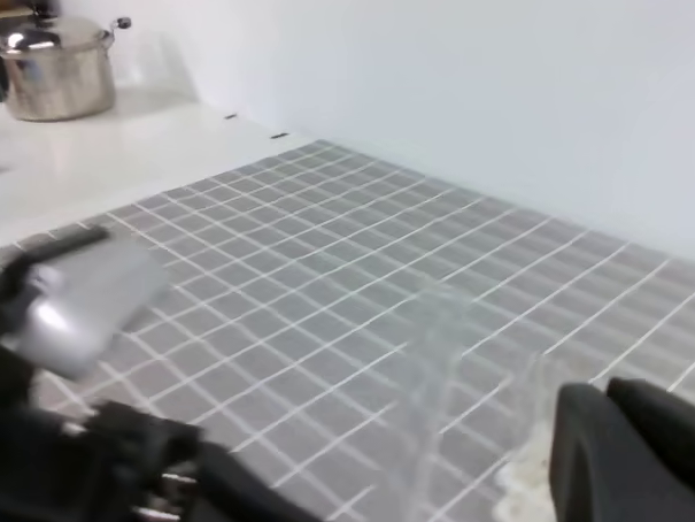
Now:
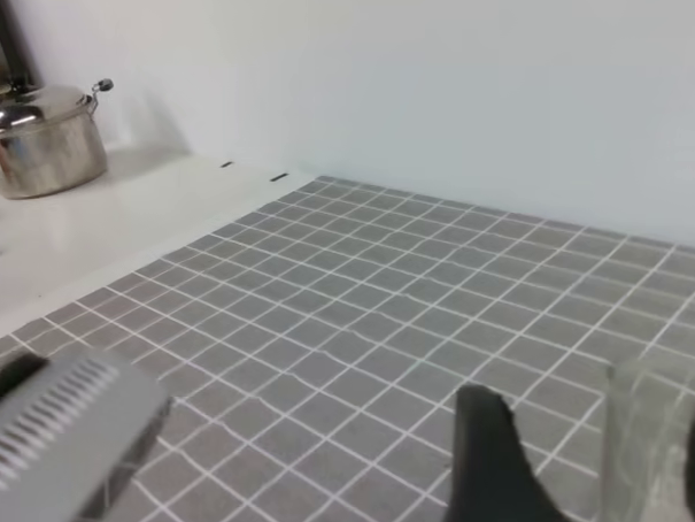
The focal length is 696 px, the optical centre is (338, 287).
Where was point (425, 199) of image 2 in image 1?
[413, 174]
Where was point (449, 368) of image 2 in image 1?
[410, 320]
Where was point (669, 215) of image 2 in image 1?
[626, 215]
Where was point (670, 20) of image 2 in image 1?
[651, 38]
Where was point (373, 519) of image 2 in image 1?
[326, 430]
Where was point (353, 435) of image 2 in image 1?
[318, 364]
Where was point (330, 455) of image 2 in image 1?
[296, 378]
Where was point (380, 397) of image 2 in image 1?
[346, 337]
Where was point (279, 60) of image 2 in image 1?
[295, 23]
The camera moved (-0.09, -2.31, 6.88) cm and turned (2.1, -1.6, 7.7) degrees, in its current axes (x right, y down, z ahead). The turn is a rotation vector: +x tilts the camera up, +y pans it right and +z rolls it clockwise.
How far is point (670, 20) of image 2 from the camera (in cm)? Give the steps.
Same point in image 1: (651, 38)
Lens distortion: small
Without the rotation = (651, 38) rotated by (-2.1, 1.6, -7.7) degrees = (636, 23)
Shift in x = 636 - 670 = -34 px
Pixels from centre = 636 - 338 = 298 px
Depth = (focal length * move right - pixels from centre * move ahead) / shift = (696 * (-0.09) - 298 * 6.88) / (-34) = (-62.64 - 2050.24) / (-34) = -2112.88 / (-34) = 62.1 cm
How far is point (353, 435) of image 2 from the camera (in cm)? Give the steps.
Same point in image 1: (318, 364)
Lens distortion: small
Without the rotation = (318, 364) rotated by (-2.1, 1.6, -7.7) degrees = (350, 391)
Shift in y = 391 - 435 = -44 px
Pixels from centre = 391 - 287 = 104 px
Depth = (focal length * move down - pixels from centre * move ahead) / shift = (696 * (-2.31) - 104 * 6.88) / (-44) = (-1607.76 - 715.52) / (-44) = -2323.28 / (-44) = 52.8 cm
